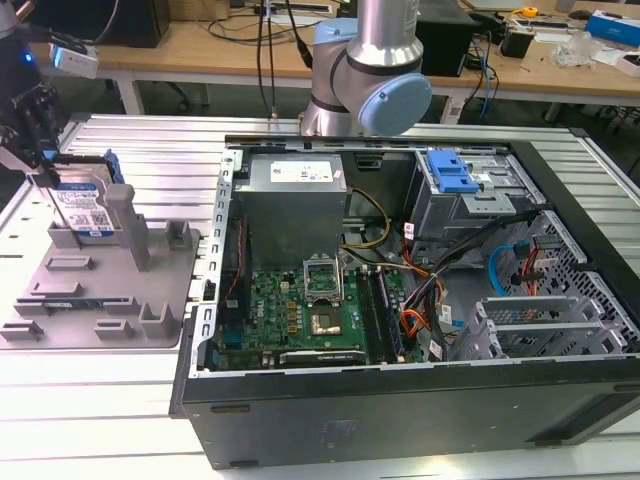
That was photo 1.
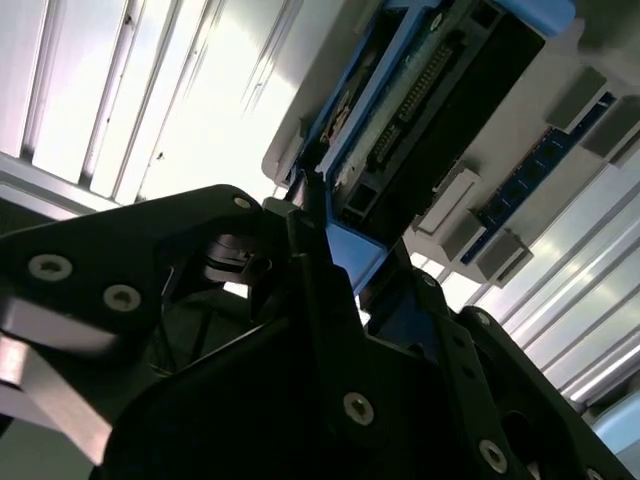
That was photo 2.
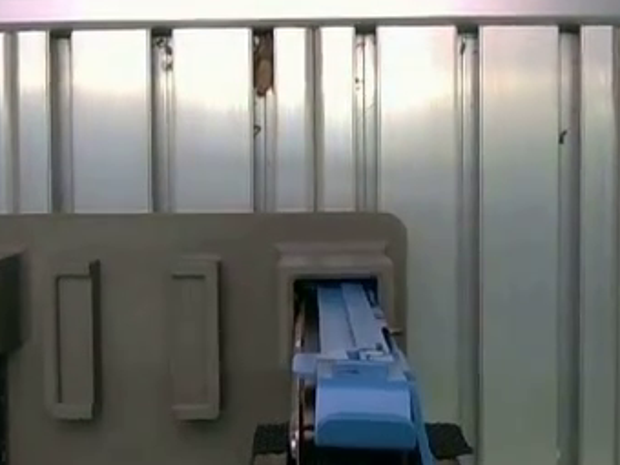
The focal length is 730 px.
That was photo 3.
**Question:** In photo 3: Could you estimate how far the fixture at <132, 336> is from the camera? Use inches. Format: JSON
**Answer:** {"result_in": 10.9}

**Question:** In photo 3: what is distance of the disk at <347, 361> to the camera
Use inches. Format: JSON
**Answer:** {"result_in": 5.9}

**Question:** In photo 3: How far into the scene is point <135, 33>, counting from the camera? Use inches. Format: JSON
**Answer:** {"result_in": 10.9}

